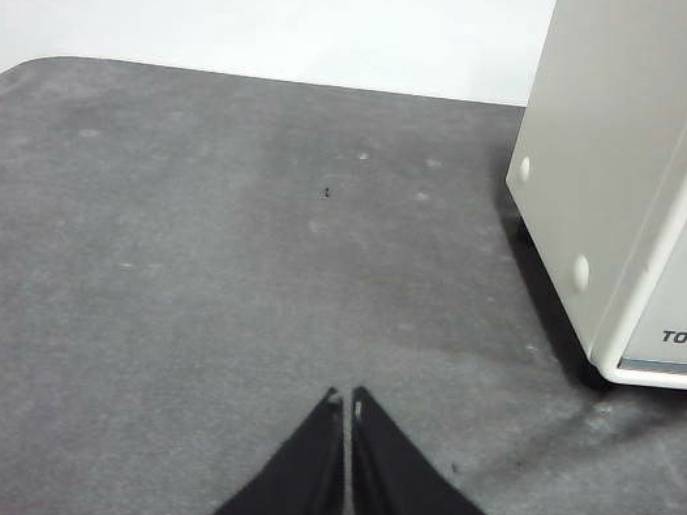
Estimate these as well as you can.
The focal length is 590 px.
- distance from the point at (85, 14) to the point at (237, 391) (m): 0.569
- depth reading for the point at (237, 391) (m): 0.278
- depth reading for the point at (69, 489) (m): 0.228
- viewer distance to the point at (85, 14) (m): 0.671
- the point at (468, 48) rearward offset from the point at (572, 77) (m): 0.356
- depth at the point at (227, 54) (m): 0.691
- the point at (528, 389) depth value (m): 0.298
